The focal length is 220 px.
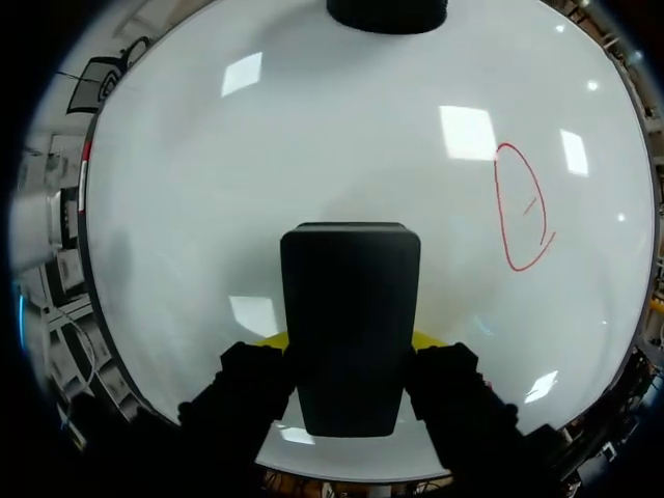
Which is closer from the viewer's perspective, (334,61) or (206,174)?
(334,61)

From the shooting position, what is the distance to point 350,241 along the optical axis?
0.233 ft

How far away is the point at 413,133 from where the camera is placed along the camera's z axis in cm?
9.2

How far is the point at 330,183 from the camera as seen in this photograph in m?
0.102

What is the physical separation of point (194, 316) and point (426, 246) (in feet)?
0.539

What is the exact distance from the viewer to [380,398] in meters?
0.080

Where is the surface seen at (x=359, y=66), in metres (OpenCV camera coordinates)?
(0.008, -0.099, 0.088)

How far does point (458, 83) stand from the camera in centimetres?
8.2

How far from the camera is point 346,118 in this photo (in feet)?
0.312

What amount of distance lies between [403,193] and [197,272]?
0.444 ft

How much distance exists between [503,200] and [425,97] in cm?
6.8

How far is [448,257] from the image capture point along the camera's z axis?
10.0 cm

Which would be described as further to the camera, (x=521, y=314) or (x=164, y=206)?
(x=164, y=206)

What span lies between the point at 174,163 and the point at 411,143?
15.6 centimetres

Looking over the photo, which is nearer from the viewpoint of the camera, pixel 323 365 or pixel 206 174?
pixel 323 365

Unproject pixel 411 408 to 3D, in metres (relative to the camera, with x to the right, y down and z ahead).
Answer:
(0.047, 0.112, 0.119)

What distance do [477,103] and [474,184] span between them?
4.9 centimetres

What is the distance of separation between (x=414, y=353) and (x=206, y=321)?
137 mm

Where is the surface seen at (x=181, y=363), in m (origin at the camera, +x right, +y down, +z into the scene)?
(-0.162, 0.113, 0.147)

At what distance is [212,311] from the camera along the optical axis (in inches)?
4.96

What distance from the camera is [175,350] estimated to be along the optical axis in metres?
0.145
